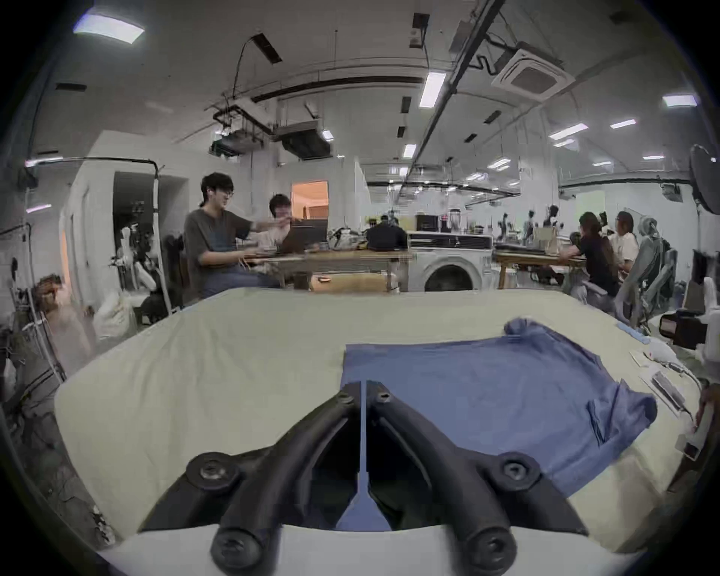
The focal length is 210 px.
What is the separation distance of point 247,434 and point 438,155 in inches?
372.28

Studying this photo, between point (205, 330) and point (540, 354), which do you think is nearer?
point (540, 354)

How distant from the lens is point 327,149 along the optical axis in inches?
201.55

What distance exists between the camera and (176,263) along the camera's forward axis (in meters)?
3.111

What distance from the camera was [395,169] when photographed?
7420 mm

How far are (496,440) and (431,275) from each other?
1184mm

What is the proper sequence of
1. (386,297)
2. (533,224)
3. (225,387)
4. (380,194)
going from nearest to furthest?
(225,387), (386,297), (533,224), (380,194)

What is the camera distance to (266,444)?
0.788 ft

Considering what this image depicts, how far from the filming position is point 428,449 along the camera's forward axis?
0.195 ft

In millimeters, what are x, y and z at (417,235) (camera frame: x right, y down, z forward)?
(356, -330, 1273)

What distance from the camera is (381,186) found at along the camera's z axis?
763.7 cm

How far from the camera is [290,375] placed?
1.339 ft

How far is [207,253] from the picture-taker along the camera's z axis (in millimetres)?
1144

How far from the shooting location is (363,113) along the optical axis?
18.252ft

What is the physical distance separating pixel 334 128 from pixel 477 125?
17.630 ft

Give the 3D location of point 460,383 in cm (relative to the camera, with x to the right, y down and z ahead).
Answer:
(20.0, 18.9, 36.9)

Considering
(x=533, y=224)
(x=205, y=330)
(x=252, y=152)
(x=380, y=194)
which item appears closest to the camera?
(x=205, y=330)

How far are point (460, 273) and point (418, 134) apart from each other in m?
8.028

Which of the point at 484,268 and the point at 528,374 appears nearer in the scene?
the point at 528,374

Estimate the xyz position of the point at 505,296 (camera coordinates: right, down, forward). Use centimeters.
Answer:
(72.1, 4.0, 90.8)

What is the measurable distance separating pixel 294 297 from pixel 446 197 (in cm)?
820.0

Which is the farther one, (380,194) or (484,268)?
(380,194)

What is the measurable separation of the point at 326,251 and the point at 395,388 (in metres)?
1.055
